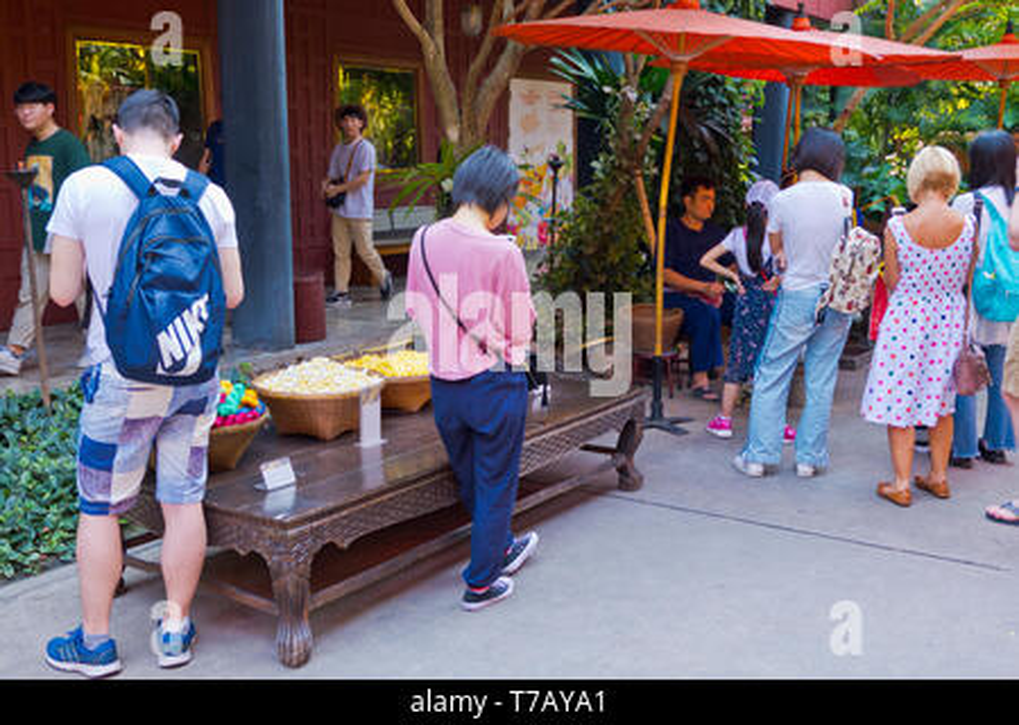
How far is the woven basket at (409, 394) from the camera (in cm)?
474.6
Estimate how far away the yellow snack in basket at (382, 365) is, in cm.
489.1
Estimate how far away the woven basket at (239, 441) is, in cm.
383.8
